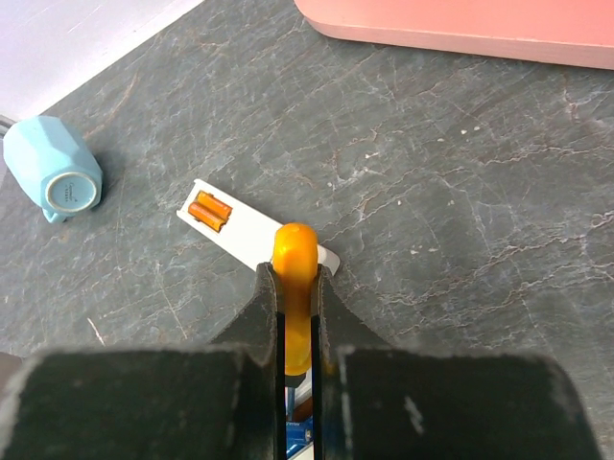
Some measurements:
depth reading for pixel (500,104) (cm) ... 21.2
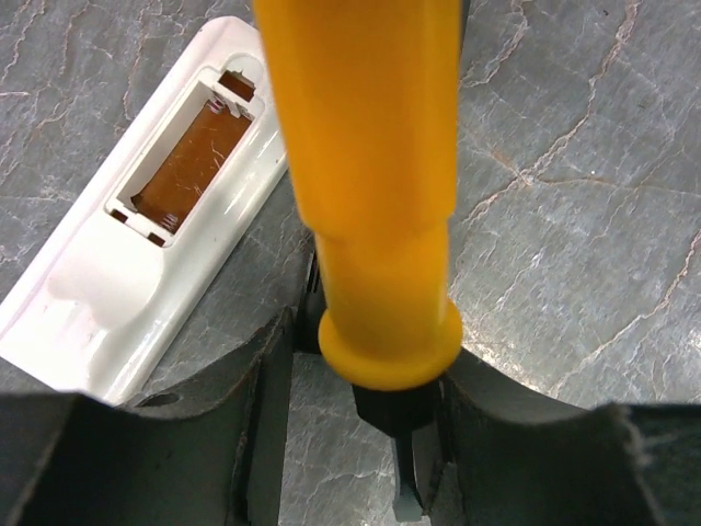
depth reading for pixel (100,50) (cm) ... 15.4
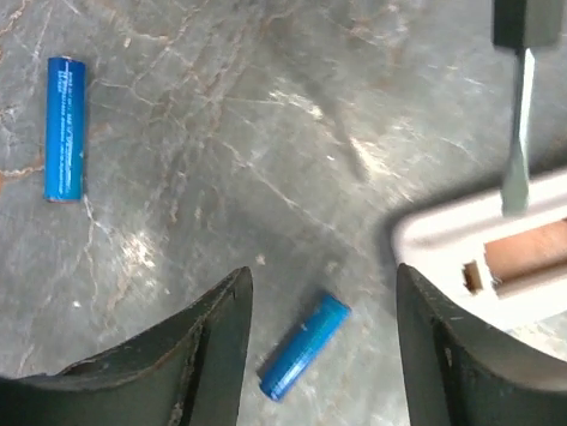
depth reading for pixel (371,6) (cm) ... 16.1
